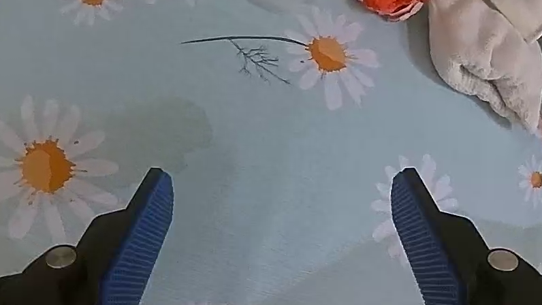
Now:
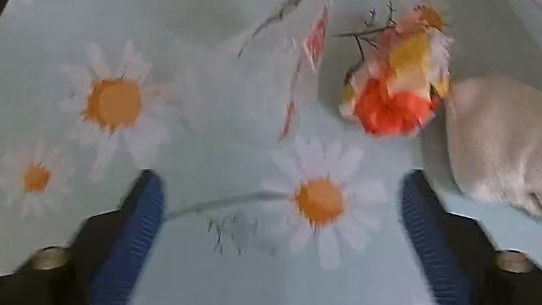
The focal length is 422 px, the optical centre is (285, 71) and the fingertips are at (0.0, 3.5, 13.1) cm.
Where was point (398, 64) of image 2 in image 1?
out of view
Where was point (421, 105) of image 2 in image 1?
out of view
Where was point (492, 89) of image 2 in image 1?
out of view
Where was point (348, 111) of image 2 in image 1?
out of view
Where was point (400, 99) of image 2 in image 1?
out of view
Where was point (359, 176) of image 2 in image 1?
[359, 44]
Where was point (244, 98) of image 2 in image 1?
out of view
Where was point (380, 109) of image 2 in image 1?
out of view
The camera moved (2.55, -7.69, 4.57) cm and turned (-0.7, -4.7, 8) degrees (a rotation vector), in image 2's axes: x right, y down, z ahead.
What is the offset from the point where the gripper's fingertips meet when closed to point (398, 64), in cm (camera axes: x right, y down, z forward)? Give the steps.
Same point in image 1: out of view, so can't triangulate
Depth by eye ≈ 17.9 cm
Right of the camera = (x - centre x) · depth / focal length = (398 - 285) · 17.9 / 422 = 4.8 cm
Down from the camera = (y - centre y) · depth / focal length = (64 - 71) · 17.9 / 422 = -0.3 cm
From the fingertips = (right, down, depth) - fingertips = (4.8, -0.3, 17.9) - (0.0, 3.5, 13.1) = (4.8, -3.8, 4.8) cm
Between the fingers? no
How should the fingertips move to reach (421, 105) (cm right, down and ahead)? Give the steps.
Same point in image 1: out of view, so can't triangulate
Depth by eye ≈ 17.4 cm
Right of the camera ≈ 5.9 cm
Down from the camera ≈ 1.5 cm
From the fingertips = (right, down, depth) - fingertips = (5.9, 1.5, 17.4) - (0.0, 3.5, 13.1) = (5.9, -2.0, 4.3) cm
Between the fingers? no
